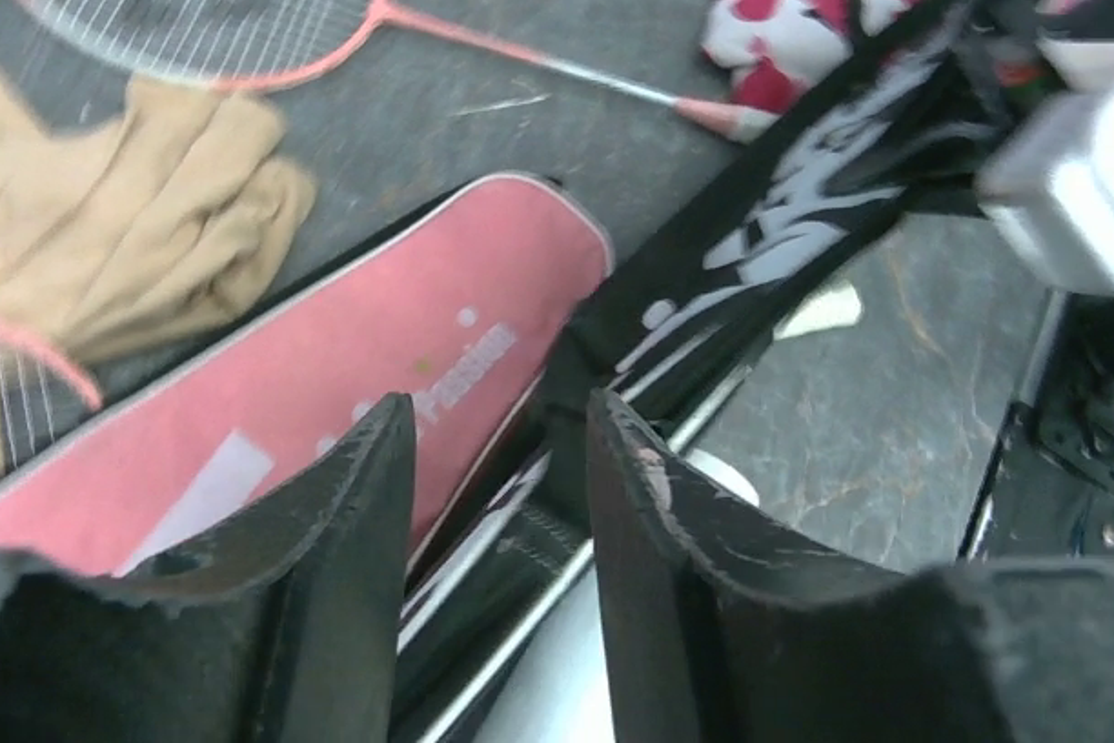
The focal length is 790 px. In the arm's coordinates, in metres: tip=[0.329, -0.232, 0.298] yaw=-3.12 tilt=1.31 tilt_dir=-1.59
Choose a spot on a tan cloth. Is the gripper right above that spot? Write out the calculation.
Tan cloth: pixel (102, 234)
Where the gripper would land: (424, 568)
Offset right in the image ≈ -0.168 m
Offset up in the image ≈ 0.152 m
Image right, in the arm's axes = (cos(yaw), sin(yaw)) = (cos(-3.12), sin(-3.12)) = (-1.000, -0.022)
Image up, in the arm's axes = (-sin(yaw), cos(yaw)) = (0.022, -1.000)
Move = offset right × image right + offset up × image up = -0.168 × (-1.000, -0.022) + 0.152 × (0.022, -1.000) = (0.171, -0.148) m
New position = tip + move = (0.329, -0.232) + (0.171, -0.148) = (0.500, -0.380) m
Length of the move = √(0.171² + (-0.148)²) = 0.226 m
Lined up (within 0.02 m)? 0.226 ≥ 0.02, so no
